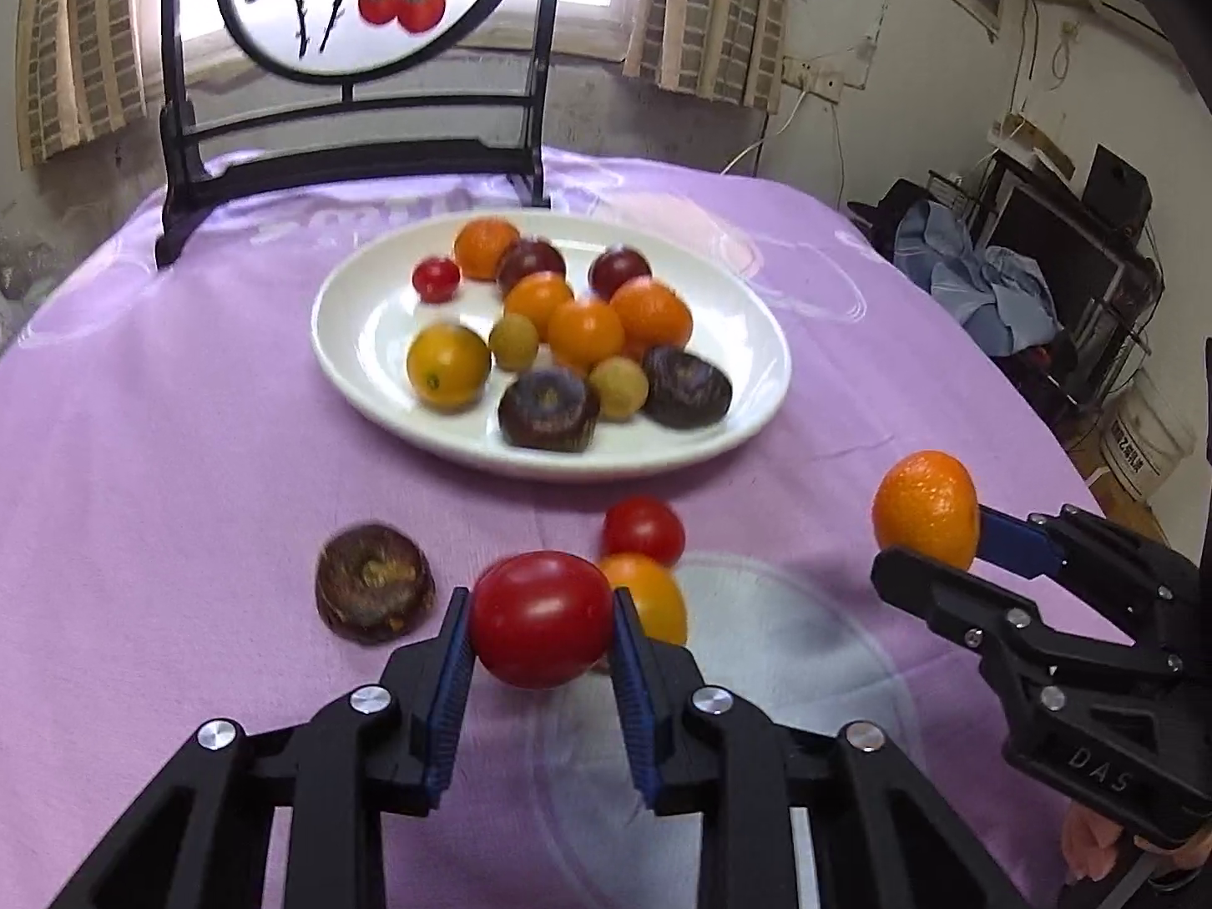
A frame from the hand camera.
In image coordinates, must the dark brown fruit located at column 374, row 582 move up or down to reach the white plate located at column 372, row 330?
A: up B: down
A: up
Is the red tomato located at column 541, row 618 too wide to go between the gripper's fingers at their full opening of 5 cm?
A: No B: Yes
A: No
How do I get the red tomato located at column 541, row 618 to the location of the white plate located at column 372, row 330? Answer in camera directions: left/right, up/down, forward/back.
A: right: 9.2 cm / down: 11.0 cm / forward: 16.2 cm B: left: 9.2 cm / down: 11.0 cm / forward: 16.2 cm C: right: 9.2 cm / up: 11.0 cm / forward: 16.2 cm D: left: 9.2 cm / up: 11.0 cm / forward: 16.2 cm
D: left: 9.2 cm / up: 11.0 cm / forward: 16.2 cm
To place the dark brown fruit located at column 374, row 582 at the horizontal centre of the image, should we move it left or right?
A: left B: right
B: right
